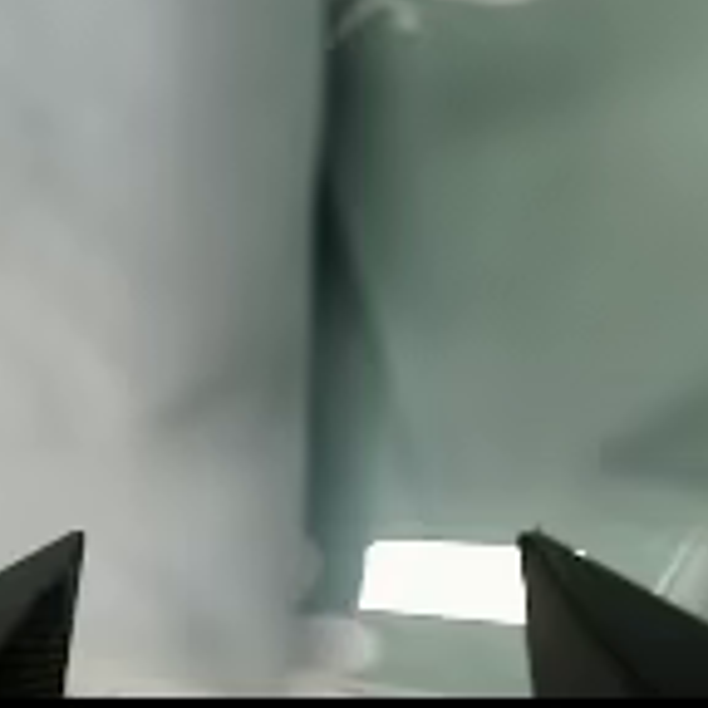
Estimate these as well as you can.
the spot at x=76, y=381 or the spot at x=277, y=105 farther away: the spot at x=76, y=381
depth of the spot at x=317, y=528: 0.218 metres
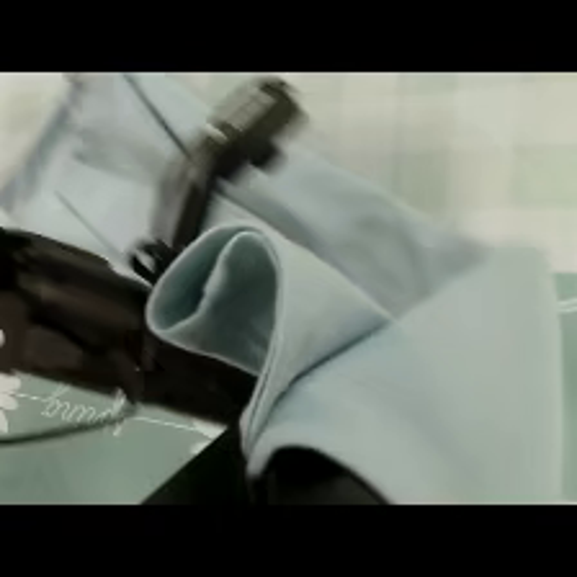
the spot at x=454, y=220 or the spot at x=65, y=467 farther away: the spot at x=65, y=467
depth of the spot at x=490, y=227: 0.378 metres
